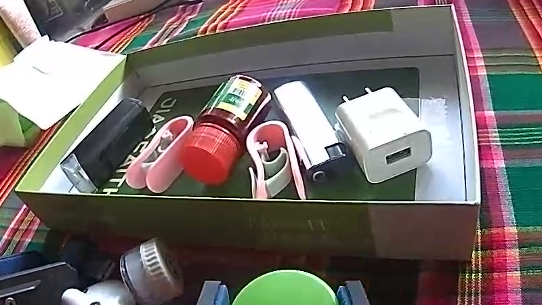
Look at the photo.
Query: If a detector's box for the pink clip at [158, 165] landed squarely on the white adapter at [387, 140], is the box displaced to the right or left of where it belongs?
A. left
B. right
Result: B
Query: If the pink clip at [158, 165] stays put and the white adapter at [387, 140] is nudged so they touch, which way is the white adapter at [387, 140] nudged, right or left, as the camera sees it?
A. right
B. left
Result: B
